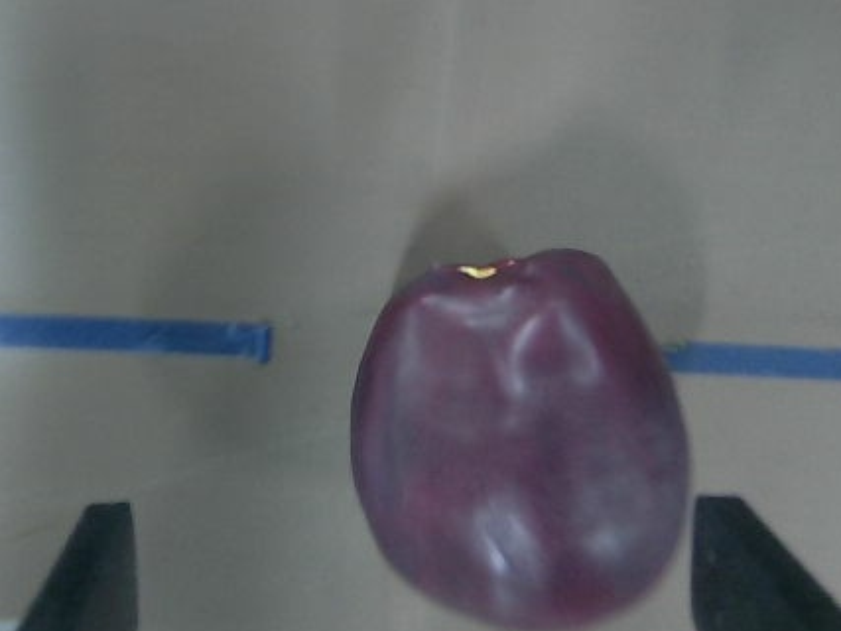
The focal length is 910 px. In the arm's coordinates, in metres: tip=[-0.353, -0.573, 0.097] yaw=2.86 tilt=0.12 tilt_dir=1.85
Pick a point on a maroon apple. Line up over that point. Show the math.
Maroon apple: pixel (552, 521)
Spot straight below the gripper: (376, 389)
Offset right in the image ≈ 0.036 m
Offset up in the image ≈ -0.023 m
Image right, in the arm's axes = (cos(yaw), sin(yaw)) = (cos(2.86), sin(2.86)) = (-0.961, 0.278)
Image up, in the arm's axes = (-sin(yaw), cos(yaw)) = (-0.278, -0.961)
Move = offset right × image right + offset up × image up = 0.036 × (-0.961, 0.278) + (-0.023) × (-0.278, -0.961) = (-0.028, 0.032) m
Goal = tip + move = (-0.353, -0.573) + (-0.028, 0.032) = (-0.381, -0.541) m
Length of the move = √((-0.028)² + 0.032²) = 0.043 m
Lined up before the move (within 0.02 m)? 0.043 ≥ 0.02, so no
